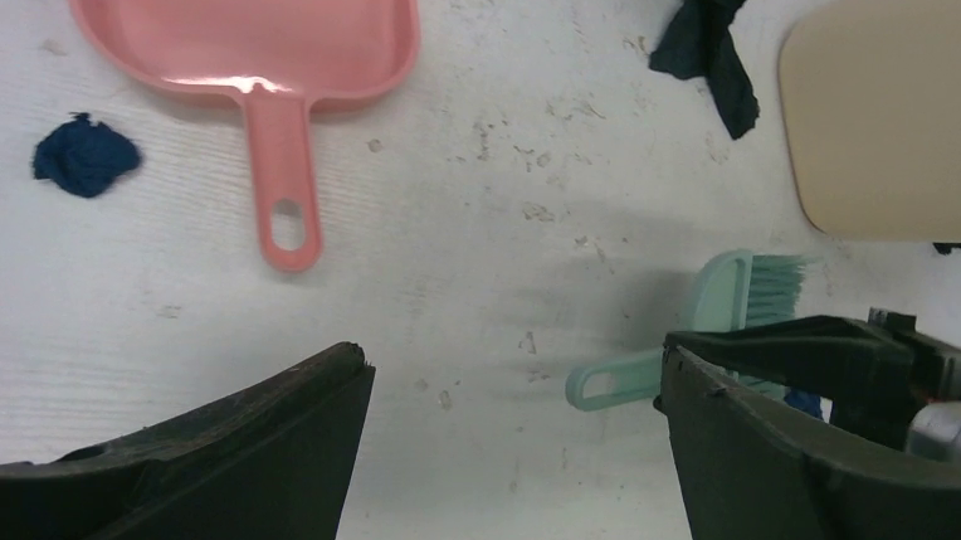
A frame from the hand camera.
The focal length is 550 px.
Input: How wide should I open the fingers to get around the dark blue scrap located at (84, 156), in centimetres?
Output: The dark blue scrap located at (84, 156): about 3.3 centimeters.
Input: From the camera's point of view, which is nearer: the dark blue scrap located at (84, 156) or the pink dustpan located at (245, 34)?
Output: The dark blue scrap is in front.
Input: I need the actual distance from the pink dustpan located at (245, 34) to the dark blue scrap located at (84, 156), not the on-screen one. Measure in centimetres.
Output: It's about 9.1 centimeters.
